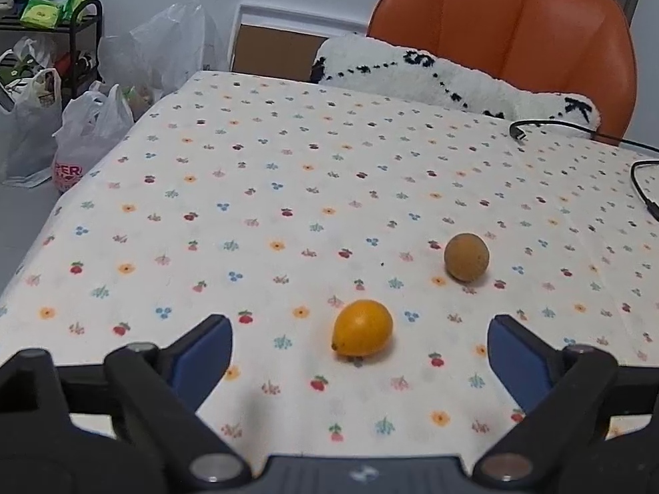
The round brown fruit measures 26mm across.
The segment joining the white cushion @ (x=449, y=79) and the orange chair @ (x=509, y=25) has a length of 191mm.
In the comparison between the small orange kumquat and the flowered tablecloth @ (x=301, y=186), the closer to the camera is the small orange kumquat.
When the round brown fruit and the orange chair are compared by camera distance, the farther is the orange chair.
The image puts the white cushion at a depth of 767mm.
